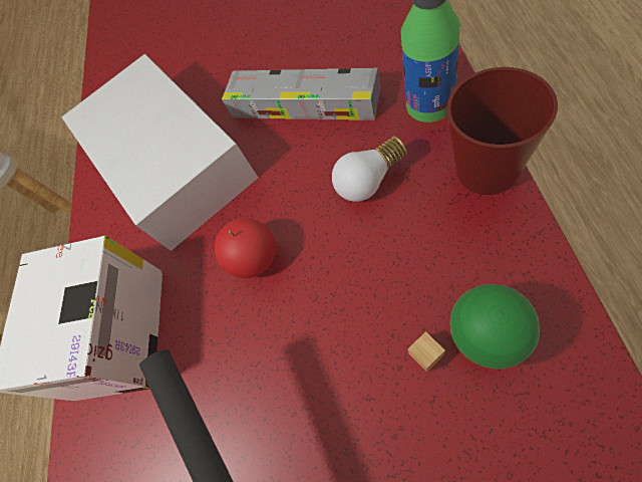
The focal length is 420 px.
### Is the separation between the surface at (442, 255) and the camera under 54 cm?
Yes

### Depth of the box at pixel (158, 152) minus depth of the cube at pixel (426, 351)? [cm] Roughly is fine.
11 cm

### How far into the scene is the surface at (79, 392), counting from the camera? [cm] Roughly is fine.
39 cm

